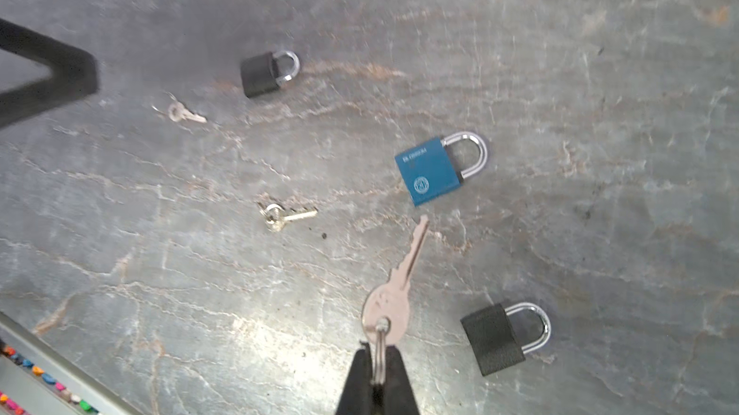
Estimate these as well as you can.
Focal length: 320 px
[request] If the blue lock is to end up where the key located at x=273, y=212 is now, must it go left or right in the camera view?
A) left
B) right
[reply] A) left
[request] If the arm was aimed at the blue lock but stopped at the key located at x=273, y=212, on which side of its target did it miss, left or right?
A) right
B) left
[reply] B) left
